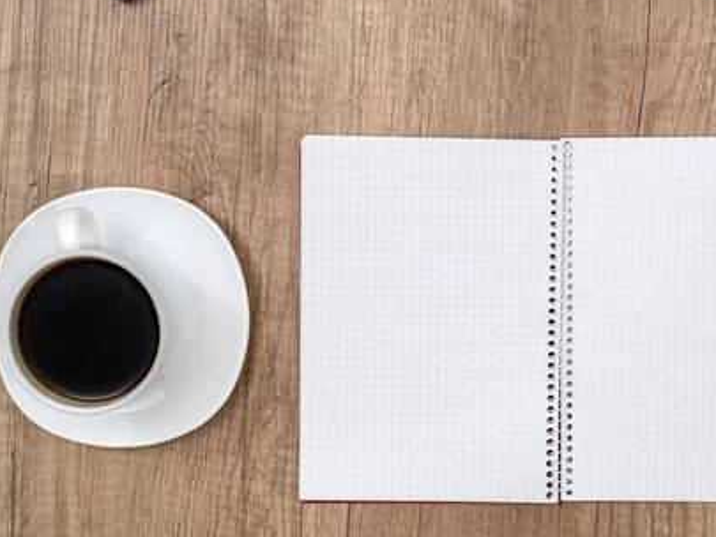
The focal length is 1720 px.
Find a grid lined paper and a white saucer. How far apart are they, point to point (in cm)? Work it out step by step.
Grid lined paper: pixel (425, 318), depth ≈ 99.5 cm
White saucer: pixel (182, 294), depth ≈ 96.8 cm
Difference in the image plane ≈ 13.6 cm
Depth difference = 99.5 - 96.8 = 2.7 cm
Total distance = √(difference in the image plane² + depth difference²) = √(13.6² + 2.7²) = 13.9 cm
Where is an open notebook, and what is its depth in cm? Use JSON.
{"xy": [563, 318], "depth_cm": 99.6}
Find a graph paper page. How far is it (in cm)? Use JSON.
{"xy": [693, 322], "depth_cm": 99.5}
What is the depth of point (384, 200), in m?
0.995
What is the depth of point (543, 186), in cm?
99.6
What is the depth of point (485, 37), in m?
0.996
